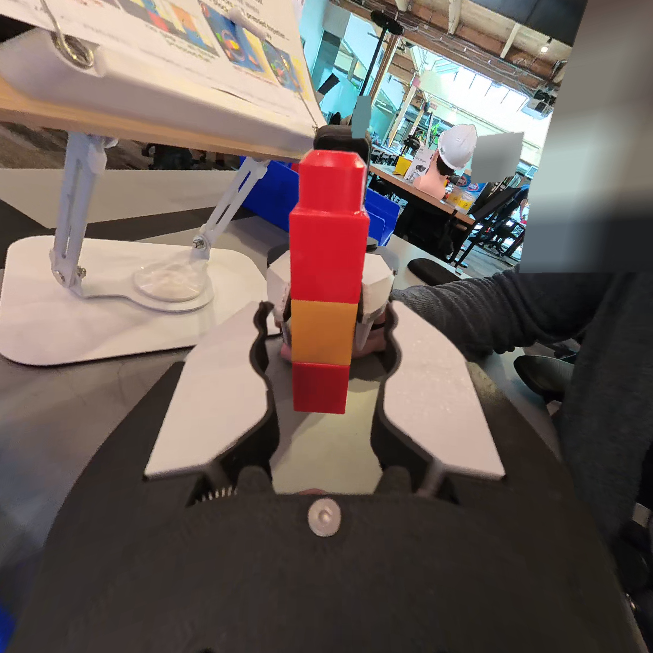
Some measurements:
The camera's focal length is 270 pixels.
The surface at (108,325) lies at roughly 22.2 cm from the camera.
Measured point to point, the surface at (53,171) and the surface at (272,83) are 34.7 cm apart.
Comparing the surface at (31,528) with the surface at (53,171), the object at greater depth is the surface at (53,171).
From where the picture was taken, the surface at (16,60) is about 9.6 cm away.
From where the picture was taken, the surface at (272,83) is about 22.3 cm away.
